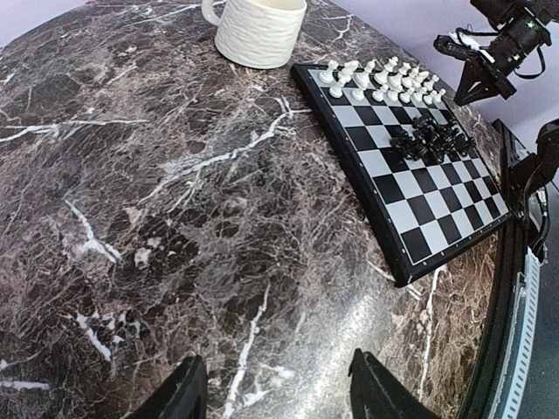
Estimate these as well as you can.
Judging from the image, how far is the surface at (302, 148) from the surface at (258, 107)? [millimeters] Leave out the unit.
Answer:
66
How far is the surface at (219, 305) from me, looking through this camera? [millimeters] Leave out the unit.
Answer:
209
What distance separates the surface at (428, 342) from the camera? [millimeters] Leave out the unit.
Answer:
243
